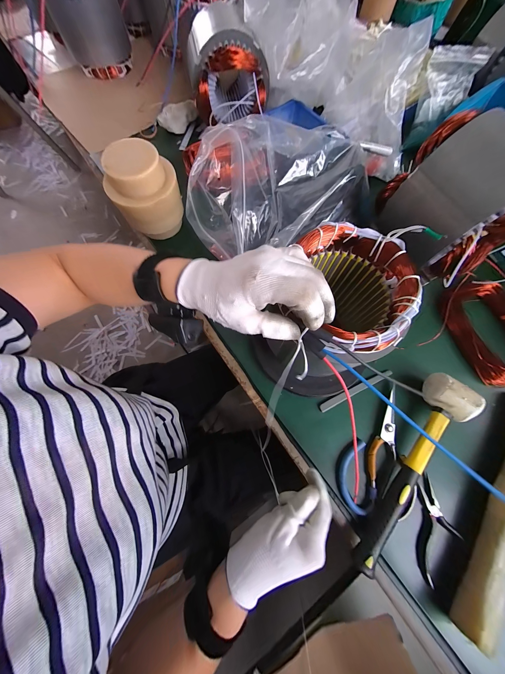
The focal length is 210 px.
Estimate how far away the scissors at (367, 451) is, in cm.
31.4
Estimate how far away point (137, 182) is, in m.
0.317
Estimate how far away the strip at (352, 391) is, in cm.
34.0
